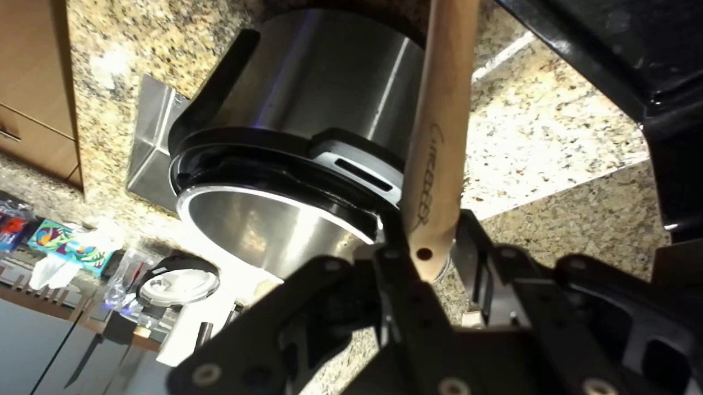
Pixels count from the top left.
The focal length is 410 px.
> Can you tell if the surface at 3,338 is more than 8000mm away from the camera?
no
> what depth is the surface at 17,23 at
I need it in millimetres. Answer in a sentence.
From the viewpoint of this photo, the surface at 17,23 is 1202mm away.
> From this vantage point, how far off is the surface at 580,283? I need it in millimetres. Answer in a sentence.
The camera depth at the surface at 580,283 is 114mm.
> Depth reading at the surface at 208,150? I need it in millimetres. Answer in a sentence.
The z-distance from the camera to the surface at 208,150 is 294mm.
